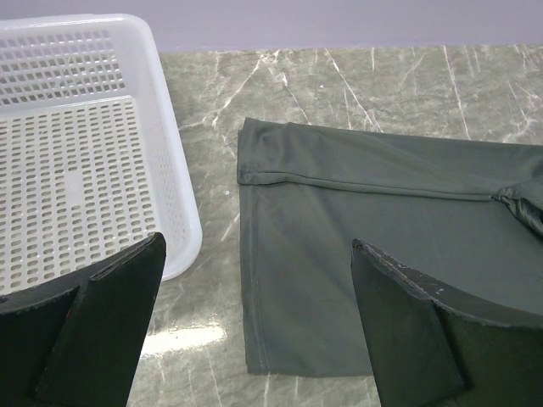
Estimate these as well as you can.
how far till the fingertips are even with the grey fabric at pixel (x=451, y=207) -> That'd be 8.3 inches.
Is the grey fabric at pixel (x=451, y=207) found on the right side of the jaws from the camera's view? Answer yes or no. -> yes
